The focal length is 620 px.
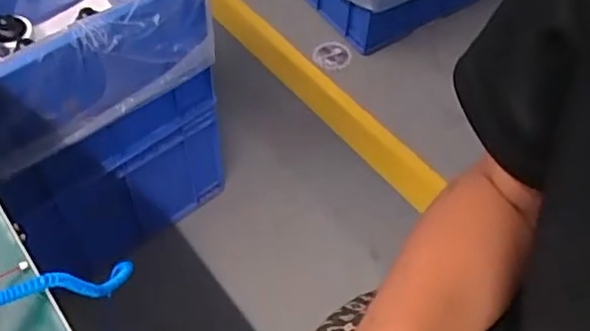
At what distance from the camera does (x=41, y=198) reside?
936mm

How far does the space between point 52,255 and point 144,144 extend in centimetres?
24.1

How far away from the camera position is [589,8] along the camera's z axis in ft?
0.869

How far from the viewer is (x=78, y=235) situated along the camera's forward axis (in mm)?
1045

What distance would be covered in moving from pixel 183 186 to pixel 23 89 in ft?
1.652

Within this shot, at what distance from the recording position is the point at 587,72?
275 millimetres

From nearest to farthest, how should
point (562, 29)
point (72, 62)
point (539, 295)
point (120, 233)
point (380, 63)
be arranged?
point (562, 29) < point (539, 295) < point (72, 62) < point (120, 233) < point (380, 63)

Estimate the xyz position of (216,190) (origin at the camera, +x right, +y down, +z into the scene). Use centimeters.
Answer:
(-17.4, 5.3, 134.4)

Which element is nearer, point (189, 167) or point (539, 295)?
point (539, 295)

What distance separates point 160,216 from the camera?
124.6cm

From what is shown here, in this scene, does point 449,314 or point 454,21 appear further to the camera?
point 454,21

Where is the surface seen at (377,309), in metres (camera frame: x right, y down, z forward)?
(0.041, 0.072, 0.320)

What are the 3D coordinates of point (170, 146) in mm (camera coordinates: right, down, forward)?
(-224, -34, 1095)

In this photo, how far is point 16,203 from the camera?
89.5 cm

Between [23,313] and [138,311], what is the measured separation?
3.839 ft

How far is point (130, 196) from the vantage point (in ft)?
3.640

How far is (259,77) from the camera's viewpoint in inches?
63.07

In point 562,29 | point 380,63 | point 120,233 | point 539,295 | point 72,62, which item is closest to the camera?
point 562,29

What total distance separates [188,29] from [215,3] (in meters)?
0.646

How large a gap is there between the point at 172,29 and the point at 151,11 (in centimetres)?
5.9

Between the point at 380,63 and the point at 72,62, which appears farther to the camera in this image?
the point at 380,63

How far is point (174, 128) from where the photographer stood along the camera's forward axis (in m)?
1.078

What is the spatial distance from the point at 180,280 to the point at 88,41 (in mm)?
866
